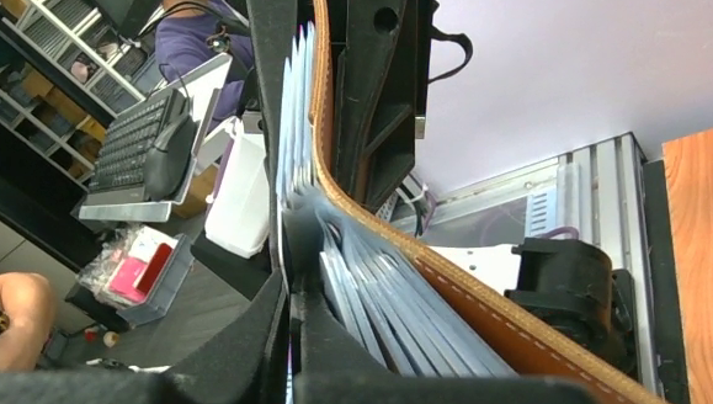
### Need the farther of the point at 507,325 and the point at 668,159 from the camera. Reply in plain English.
I think the point at 668,159.

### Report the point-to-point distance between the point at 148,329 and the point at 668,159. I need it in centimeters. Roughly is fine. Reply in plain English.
roughly 342 cm

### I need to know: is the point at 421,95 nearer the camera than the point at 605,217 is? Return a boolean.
true

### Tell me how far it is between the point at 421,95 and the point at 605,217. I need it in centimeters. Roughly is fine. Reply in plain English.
About 48 cm.

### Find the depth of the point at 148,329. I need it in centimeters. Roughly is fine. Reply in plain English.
The camera is 342 cm from the point at 148,329.

